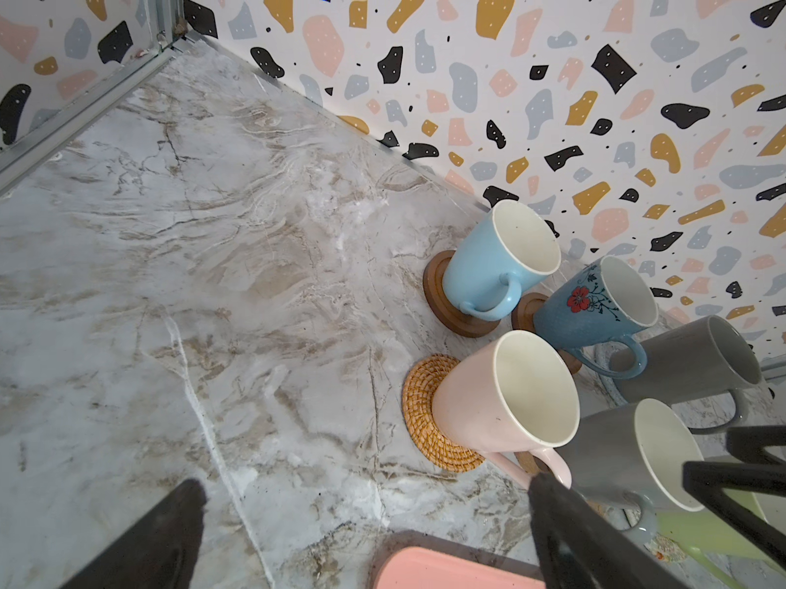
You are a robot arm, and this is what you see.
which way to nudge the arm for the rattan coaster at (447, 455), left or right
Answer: Looks like right.
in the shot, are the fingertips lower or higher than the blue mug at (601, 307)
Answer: The fingertips are lower in the shot.
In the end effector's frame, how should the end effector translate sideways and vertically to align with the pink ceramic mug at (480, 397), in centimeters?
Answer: Shift 8.4 centimeters to the right and 7.7 centimeters down.
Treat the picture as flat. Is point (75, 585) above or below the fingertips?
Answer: Point (75, 585) appears below the fingertips in the picture.
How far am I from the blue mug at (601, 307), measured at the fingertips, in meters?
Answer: 0.347 meters in a straight line.
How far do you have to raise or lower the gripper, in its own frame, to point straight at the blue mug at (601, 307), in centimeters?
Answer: In the gripper frame, the vertical correction needed to align with the blue mug at (601, 307) is 6.6 centimeters down.
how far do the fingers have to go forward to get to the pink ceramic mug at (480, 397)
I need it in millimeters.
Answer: Looks like 125 millimeters.
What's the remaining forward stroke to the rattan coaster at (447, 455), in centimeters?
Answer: About 15.2 centimeters.
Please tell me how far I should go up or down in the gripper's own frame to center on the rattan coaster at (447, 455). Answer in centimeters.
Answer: The up/down move of the end effector in its own frame that lines it up with the rattan coaster at (447, 455) is 16.4 centimeters down.
